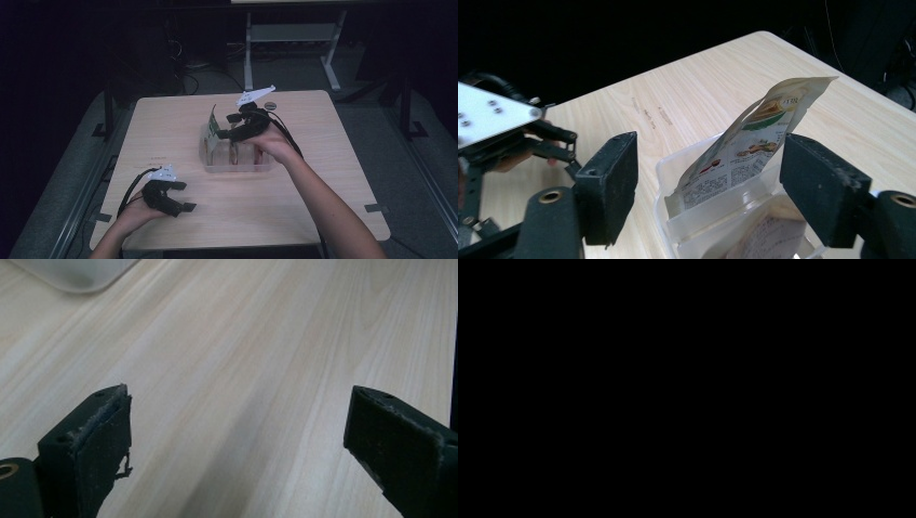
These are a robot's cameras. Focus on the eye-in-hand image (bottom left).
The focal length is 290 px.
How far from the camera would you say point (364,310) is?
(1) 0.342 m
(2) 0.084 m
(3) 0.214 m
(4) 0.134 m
3

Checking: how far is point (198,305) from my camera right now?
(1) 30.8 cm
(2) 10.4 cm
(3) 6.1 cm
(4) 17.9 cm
4

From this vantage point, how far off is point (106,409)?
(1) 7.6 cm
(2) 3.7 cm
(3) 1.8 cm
1

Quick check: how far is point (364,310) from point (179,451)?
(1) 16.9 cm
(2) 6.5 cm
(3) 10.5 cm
1

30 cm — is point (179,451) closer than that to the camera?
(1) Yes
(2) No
1

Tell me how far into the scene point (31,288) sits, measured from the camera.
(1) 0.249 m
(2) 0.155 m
2

